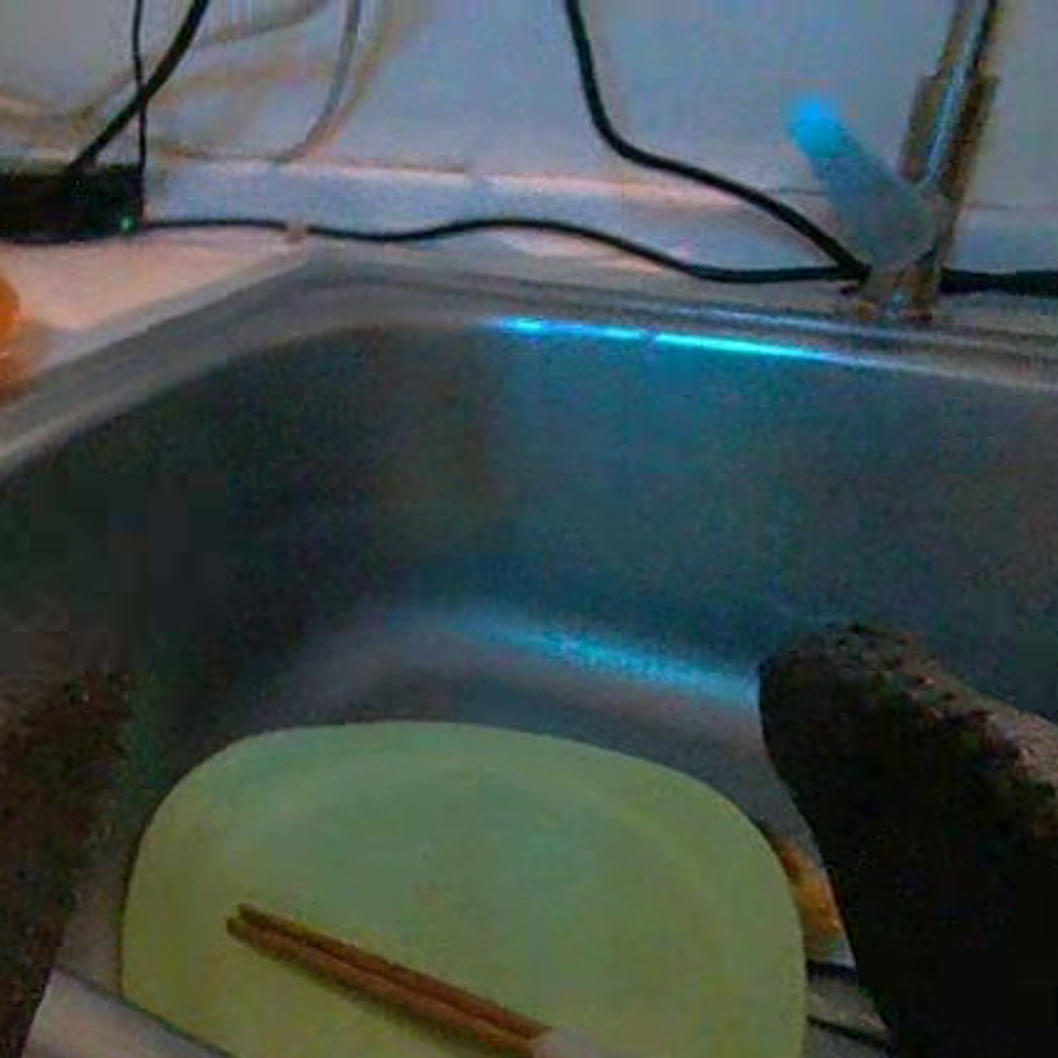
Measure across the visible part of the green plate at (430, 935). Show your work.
True span ~ 22.7 cm
Opposite edges: (136, 860), (805, 1032)
Span in the image = sqrt((805 - 136)**2 + (1032 - 860)**2) = 691 px
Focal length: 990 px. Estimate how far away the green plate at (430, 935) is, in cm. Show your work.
Depth = focal length * true span / span in the image = 990 * 22.7 / 691 = 32.5 cm
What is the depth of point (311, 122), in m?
0.521
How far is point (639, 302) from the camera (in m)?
0.424
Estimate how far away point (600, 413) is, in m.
0.422
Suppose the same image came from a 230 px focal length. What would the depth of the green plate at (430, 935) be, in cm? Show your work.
Depth = focal length * true span / span in the image = 230 * 22.7 / 691 = 7.6 cm
